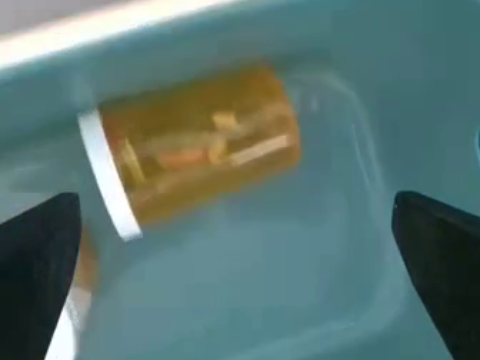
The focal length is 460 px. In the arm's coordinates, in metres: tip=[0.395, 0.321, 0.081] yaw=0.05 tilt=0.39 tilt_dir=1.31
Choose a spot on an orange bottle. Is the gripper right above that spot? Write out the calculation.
Orange bottle: at (195, 145)
Spot straight below the gripper: (211, 193)
Gap right in the image ~ -0.006 m
Gap up in the image ~ 0.016 m
Image right, in the arm's axes = (cos(yaw), sin(yaw)) = (cos(0.05), sin(0.05)) = (0.999, 0.050)
Image up, in the arm's axes = (-sin(yaw), cos(yaw)) = (-0.050, 0.999)
Move = gap right * image right + gap up * image up = -0.006 * (0.999, 0.050) + 0.016 * (-0.050, 0.999) = (-0.007, 0.016) m
New position = tip + move = (0.395, 0.321) + (-0.007, 0.016) = (0.388, 0.337) m
Distance to move = sqrt((-0.007)**2 + 0.016**2) = 0.017 m
Lined up (within 0.02 m)? 0.017 < 0.02, so yes
